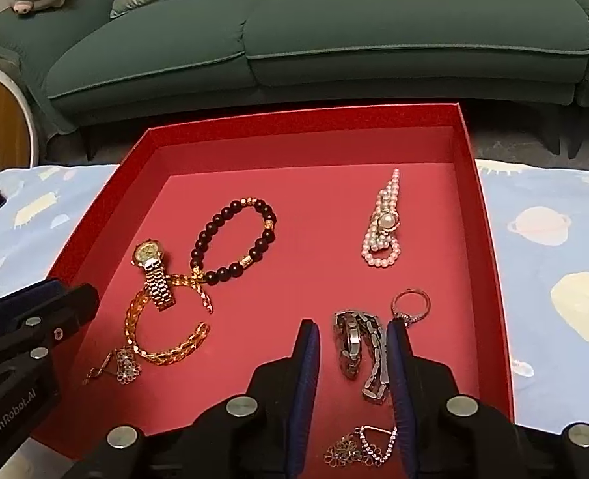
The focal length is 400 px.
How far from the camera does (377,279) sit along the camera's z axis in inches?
8.56

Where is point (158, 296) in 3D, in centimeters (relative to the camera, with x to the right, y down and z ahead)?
(-8.3, 3.4, 23.2)

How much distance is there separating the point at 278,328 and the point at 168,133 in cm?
18.2

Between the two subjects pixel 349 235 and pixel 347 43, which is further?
pixel 347 43

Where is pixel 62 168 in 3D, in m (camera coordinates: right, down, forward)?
(-0.280, -0.080, 0.415)

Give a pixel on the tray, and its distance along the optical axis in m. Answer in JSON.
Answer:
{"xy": [472, 167], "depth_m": 0.192}

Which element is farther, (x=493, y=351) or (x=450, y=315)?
(x=450, y=315)

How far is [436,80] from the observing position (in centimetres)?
70.2

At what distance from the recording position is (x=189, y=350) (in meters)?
0.210

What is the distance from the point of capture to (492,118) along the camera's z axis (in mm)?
932

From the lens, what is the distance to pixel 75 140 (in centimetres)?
136.9

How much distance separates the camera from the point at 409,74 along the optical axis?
696mm

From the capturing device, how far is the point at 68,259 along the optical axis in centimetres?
22.3

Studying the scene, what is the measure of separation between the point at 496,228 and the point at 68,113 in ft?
4.045

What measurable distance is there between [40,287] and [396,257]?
19.5cm

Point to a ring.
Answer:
[410, 304]

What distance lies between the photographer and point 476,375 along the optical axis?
16.4 cm

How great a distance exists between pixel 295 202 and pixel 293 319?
92mm

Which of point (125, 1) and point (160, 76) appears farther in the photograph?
point (125, 1)
